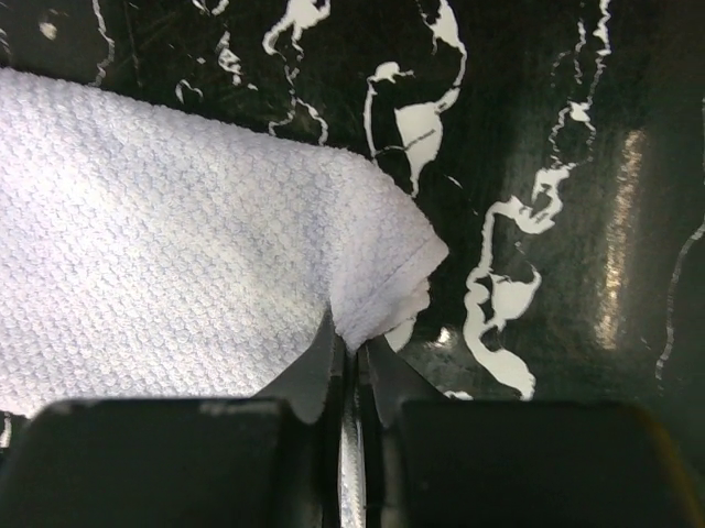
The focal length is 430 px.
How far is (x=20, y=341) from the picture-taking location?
0.149 meters

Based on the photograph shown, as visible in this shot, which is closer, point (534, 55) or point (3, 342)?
point (534, 55)

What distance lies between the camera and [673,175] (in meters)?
0.125

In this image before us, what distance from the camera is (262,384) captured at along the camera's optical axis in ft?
0.485

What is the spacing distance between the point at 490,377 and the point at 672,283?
2.58 inches

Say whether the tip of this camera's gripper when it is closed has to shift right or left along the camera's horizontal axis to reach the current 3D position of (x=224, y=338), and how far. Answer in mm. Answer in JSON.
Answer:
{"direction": "left", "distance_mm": 43}

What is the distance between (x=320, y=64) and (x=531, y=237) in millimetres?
84

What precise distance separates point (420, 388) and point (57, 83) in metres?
0.141

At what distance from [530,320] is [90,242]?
0.483 feet

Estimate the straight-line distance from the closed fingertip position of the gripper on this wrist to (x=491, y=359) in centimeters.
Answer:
5.1

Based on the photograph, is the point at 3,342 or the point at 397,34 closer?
the point at 397,34

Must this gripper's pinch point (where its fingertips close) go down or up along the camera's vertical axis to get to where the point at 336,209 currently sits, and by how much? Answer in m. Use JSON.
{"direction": "up", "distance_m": 0.037}

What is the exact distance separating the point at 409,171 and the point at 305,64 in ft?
0.146

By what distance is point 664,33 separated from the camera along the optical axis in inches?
4.49

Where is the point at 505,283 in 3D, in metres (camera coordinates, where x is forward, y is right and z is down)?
(0.143, 0.049, 0.005)

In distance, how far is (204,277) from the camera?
0.139 meters

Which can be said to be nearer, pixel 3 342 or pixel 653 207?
pixel 653 207

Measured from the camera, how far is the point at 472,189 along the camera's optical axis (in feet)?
0.440

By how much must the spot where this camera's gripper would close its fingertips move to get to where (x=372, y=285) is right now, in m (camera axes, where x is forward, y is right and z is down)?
(-0.029, 0.006, -0.015)

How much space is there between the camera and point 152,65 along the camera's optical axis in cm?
13.5

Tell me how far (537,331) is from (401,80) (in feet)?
0.306

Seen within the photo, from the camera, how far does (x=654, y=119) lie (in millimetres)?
121

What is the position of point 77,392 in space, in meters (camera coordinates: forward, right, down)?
(0.153, -0.100, 0.044)

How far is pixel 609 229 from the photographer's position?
133 mm

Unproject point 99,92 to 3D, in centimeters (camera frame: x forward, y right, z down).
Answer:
(13.0, -7.8, -5.4)
